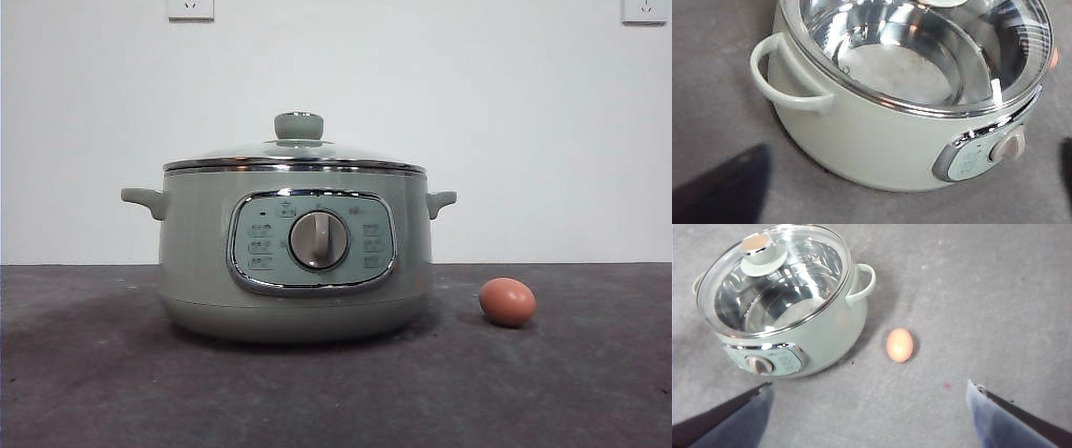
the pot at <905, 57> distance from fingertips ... 40.6 cm.
